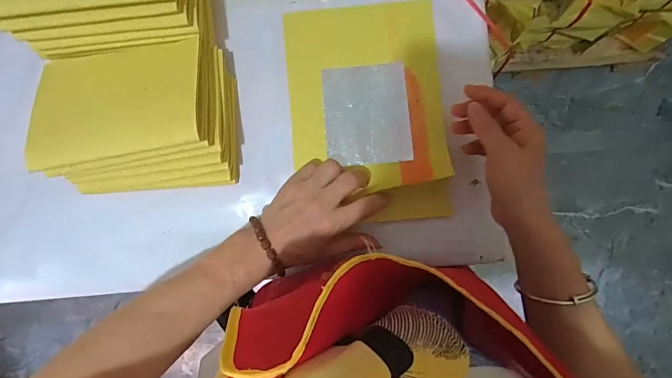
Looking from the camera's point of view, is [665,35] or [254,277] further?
[665,35]

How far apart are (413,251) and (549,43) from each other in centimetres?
107.0

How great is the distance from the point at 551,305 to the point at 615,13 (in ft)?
2.972

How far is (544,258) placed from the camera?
0.302m

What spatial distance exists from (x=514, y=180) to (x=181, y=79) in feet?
0.984

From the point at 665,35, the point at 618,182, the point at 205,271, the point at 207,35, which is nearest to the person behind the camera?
the point at 205,271

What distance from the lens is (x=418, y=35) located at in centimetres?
39.5

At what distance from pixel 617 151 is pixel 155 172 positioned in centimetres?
137.2

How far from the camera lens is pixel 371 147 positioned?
1.295ft

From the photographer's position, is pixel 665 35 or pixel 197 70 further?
pixel 665 35

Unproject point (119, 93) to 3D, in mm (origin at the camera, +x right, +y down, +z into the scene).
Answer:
(-201, -89, 351)

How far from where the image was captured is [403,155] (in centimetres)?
39.0

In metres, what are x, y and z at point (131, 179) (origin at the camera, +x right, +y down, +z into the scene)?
(-0.203, -0.010, 0.377)

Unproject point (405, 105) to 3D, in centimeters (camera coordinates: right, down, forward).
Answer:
(7.2, -8.7, 39.3)

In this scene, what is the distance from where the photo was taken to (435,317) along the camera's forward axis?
0.191 meters

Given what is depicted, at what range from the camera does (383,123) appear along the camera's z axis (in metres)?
0.395

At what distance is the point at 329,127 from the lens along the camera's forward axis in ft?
1.301

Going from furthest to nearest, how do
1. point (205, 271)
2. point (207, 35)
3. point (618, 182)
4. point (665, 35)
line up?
point (618, 182), point (665, 35), point (207, 35), point (205, 271)

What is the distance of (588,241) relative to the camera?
1265 millimetres

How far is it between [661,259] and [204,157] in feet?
5.080

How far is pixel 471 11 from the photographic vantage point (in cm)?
40.7

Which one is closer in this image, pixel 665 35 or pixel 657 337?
pixel 665 35

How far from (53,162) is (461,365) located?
365mm
